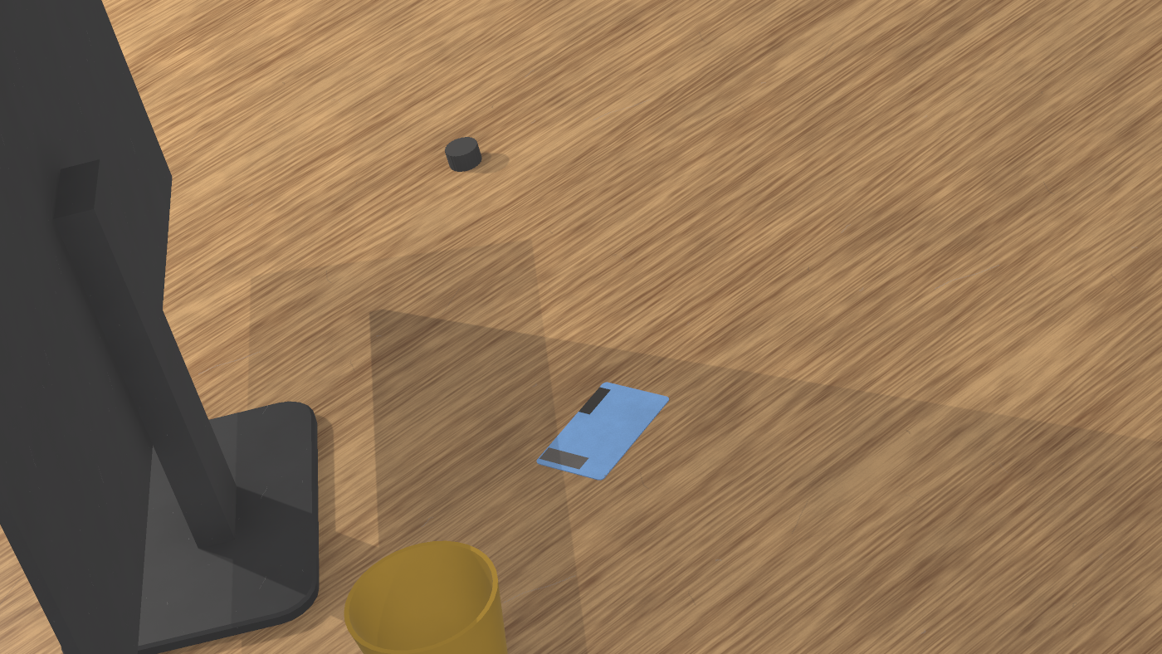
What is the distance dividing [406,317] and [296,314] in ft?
0.296

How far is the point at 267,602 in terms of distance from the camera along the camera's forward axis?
159.0cm

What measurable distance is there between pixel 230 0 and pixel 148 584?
78.5 centimetres

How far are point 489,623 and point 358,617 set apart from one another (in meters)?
0.083

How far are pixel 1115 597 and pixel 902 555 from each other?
133 millimetres

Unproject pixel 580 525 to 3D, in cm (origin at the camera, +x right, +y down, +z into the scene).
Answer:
(0.0, 12.6, 159.4)

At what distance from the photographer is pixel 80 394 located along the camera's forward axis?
145.9 cm

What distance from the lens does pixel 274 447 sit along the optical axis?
5.624 feet

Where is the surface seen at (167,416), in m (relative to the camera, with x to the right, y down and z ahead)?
(-0.260, 0.056, 1.582)

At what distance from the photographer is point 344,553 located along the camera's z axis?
5.334 ft

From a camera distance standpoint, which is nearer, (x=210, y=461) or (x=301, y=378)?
(x=210, y=461)

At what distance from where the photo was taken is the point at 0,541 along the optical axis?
171.9 cm

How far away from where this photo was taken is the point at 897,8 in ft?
6.536

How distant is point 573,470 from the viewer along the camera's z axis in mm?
1636

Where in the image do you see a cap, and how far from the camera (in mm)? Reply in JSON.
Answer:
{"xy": [463, 153], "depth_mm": 1944}

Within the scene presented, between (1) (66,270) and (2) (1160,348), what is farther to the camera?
(2) (1160,348)

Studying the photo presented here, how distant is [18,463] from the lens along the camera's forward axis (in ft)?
4.292

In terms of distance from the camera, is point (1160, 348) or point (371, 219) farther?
point (371, 219)
